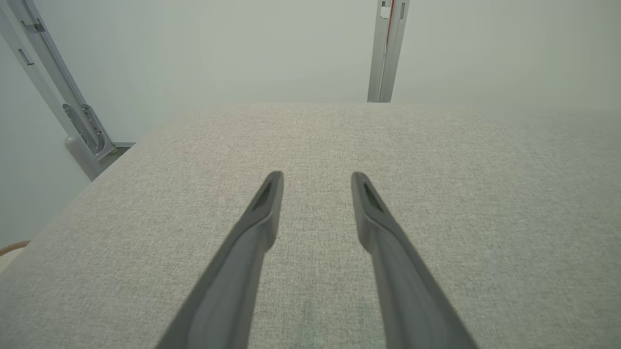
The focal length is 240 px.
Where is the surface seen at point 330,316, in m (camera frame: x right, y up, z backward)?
(0.012, -0.100, -0.152)

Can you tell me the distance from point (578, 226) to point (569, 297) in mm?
75

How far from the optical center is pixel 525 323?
143 mm

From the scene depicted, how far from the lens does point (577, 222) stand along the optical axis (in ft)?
0.638

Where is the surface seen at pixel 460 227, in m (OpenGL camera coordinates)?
(0.123, -0.053, -0.197)

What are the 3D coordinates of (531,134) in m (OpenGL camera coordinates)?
(0.294, 0.039, -0.311)

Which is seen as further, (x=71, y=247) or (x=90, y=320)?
(x=71, y=247)

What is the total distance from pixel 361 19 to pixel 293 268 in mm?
638

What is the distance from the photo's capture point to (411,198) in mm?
222

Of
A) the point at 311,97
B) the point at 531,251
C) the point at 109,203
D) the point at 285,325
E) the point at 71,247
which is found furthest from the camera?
the point at 311,97

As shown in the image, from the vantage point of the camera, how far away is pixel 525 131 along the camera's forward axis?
318 millimetres

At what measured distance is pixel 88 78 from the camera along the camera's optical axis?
0.745 meters

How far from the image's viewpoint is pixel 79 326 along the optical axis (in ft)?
0.490

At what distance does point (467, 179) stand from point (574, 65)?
748 mm

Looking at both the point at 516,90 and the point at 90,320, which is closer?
the point at 90,320

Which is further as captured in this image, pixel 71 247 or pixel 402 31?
pixel 402 31

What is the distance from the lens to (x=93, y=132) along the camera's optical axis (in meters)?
0.831

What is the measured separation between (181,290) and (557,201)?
0.331 metres

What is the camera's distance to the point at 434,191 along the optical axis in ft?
0.749

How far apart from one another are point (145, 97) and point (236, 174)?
734mm

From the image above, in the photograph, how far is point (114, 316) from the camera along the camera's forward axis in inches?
6.07

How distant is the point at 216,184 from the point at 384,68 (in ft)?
1.966

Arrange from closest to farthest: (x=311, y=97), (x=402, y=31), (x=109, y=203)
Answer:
(x=109, y=203) → (x=402, y=31) → (x=311, y=97)
